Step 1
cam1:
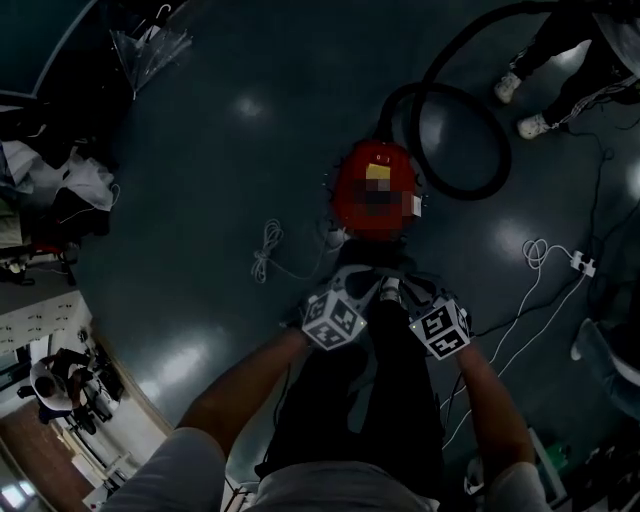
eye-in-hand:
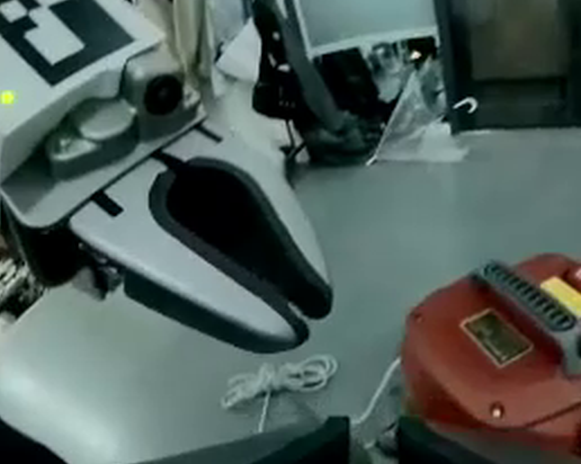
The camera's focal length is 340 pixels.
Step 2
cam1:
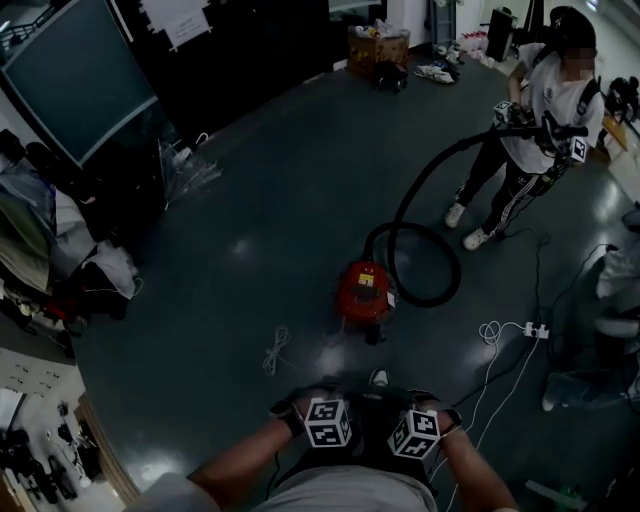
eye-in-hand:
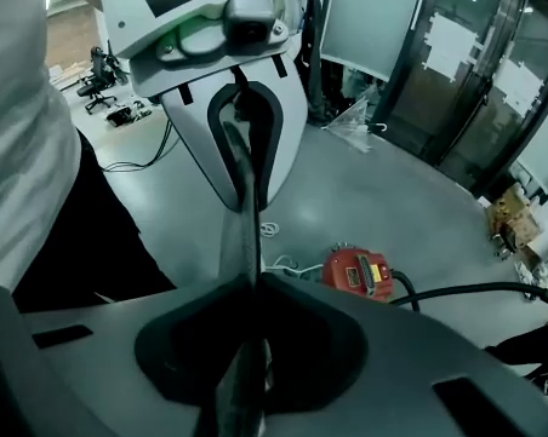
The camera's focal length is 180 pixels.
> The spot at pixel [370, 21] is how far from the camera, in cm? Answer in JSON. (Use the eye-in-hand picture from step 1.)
{"answer_cm": 191}
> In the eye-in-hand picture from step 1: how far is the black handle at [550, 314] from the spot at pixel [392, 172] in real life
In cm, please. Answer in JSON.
{"answer_cm": 159}
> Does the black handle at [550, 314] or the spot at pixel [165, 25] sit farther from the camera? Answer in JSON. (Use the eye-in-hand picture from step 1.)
{"answer": "spot at pixel [165, 25]"}
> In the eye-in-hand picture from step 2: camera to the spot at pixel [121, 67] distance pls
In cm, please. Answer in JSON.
{"answer_cm": 241}
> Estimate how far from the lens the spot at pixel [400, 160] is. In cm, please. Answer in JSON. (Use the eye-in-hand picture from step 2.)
{"answer_cm": 178}
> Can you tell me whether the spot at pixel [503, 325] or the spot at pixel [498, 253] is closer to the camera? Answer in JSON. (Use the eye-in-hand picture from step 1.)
{"answer": "spot at pixel [503, 325]"}
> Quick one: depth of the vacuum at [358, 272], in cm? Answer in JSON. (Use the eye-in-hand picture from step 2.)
{"answer_cm": 60}
